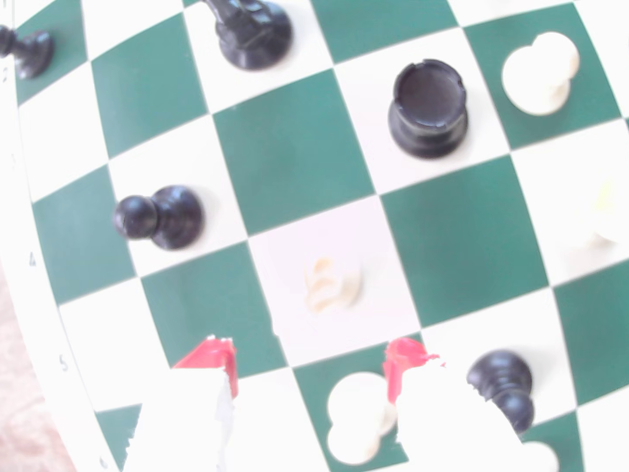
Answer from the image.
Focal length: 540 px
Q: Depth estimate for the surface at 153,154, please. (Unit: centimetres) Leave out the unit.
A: 15.2
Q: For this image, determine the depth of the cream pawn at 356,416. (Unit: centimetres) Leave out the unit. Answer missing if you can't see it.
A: 12.8
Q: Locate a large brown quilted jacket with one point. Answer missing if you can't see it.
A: missing
